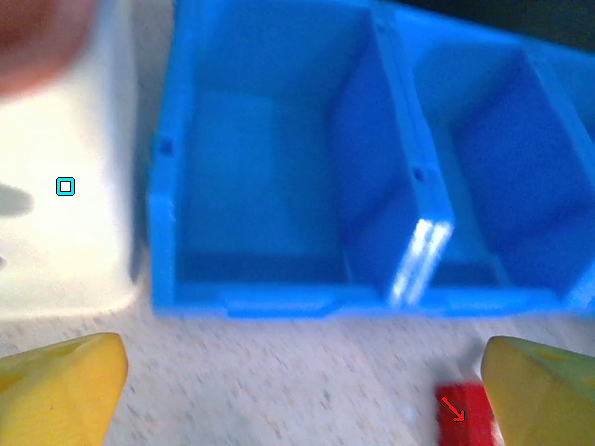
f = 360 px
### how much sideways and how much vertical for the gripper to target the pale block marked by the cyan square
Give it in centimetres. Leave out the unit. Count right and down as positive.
-8, -3

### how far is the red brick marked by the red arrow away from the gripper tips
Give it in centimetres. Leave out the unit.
21

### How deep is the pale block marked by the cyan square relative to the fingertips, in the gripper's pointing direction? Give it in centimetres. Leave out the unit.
4

